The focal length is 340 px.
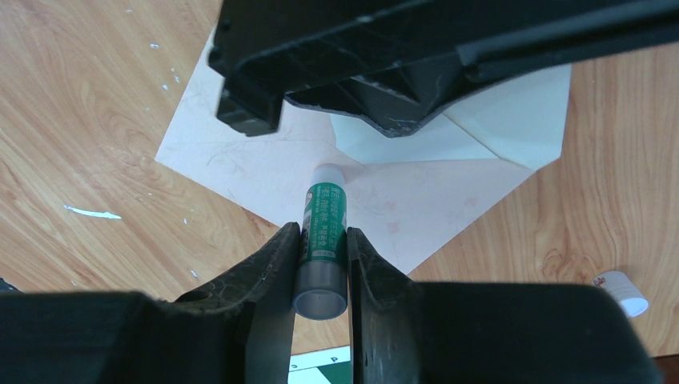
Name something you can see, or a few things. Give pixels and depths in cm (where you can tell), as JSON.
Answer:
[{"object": "white cap", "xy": [620, 292]}, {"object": "green glue stick", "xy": [323, 204], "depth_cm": 15.0}]

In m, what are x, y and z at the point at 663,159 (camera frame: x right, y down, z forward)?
(0.160, -0.015, 0.166)

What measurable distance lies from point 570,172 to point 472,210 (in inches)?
1.99

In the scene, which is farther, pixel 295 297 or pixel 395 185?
pixel 395 185

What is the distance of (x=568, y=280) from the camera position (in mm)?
218

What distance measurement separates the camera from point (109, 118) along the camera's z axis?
0.551 feet

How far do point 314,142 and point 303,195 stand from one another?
0.03 meters

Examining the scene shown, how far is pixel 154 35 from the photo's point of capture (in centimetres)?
14.4

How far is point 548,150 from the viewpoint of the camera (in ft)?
0.54

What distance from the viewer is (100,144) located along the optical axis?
0.579 ft

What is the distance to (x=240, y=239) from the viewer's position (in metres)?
0.21

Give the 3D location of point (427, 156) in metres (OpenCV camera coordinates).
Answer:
(0.045, -0.017, 0.171)

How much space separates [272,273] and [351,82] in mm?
65

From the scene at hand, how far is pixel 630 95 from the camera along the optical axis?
149mm

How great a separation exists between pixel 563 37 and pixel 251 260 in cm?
9.0

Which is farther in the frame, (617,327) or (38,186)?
(38,186)

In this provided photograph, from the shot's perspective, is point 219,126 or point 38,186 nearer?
point 219,126

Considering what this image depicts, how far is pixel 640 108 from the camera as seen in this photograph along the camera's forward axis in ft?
0.50
